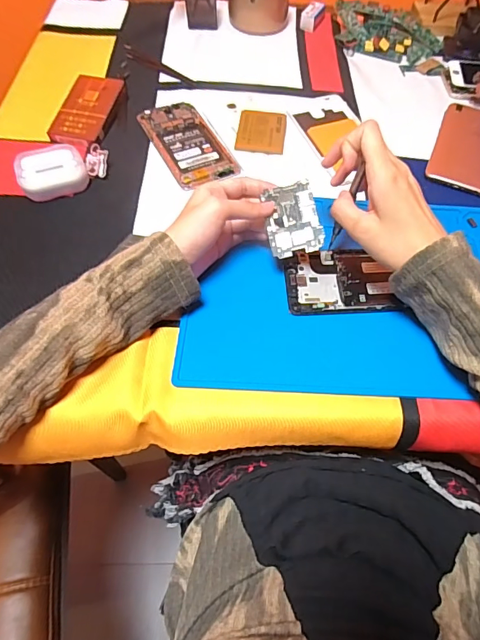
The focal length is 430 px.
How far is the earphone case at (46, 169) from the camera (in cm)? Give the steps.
Edges: (17, 182), (85, 165)
Actual span parallel to the image plane ≈ 7.3 cm
Span in the image = √((85 - 17)² + (182 - 165)²) = 70 px
Distance = focal length × actual span / span in the image = 430 × 7.3 / 70 = 44.8 cm
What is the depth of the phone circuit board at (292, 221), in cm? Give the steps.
Edges: (273, 187), (291, 257)
Actual span parallel to the image plane ≈ 6.4 cm
Span in the image = √((291 - 273)² + (257 - 187)²) = 72 px
Distance = focal length × actual span / span in the image = 430 × 6.4 / 72 = 38.2 cm
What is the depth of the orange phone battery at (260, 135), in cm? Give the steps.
Edges: (236, 132), (285, 132)
Actual span parallel to the image plane ≈ 5.8 cm
Span in the image = 285 - 236 = 49 px
Distance = focal length × actual span / span in the image = 430 × 5.8 / 49 = 50.9 cm
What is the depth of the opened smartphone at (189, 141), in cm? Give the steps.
Edges: (163, 106), (213, 181)
Actual span parallel to the image plane ≈ 10.3 cm
Span in the image = √((213 - 163)² + (181 - 106)²) = 90 px
Distance = focal length × actual span / span in the image = 430 × 10.3 / 90 = 49.2 cm
